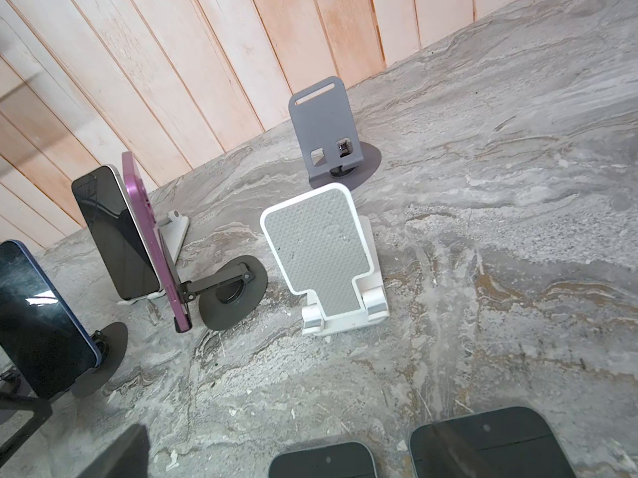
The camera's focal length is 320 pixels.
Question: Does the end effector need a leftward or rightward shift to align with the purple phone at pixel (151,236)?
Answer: left

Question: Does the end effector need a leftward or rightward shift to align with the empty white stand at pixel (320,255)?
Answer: right

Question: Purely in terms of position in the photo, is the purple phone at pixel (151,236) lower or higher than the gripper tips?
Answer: Higher

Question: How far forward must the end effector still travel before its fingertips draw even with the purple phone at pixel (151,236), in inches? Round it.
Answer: 6

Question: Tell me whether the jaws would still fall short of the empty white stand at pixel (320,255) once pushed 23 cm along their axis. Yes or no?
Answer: No

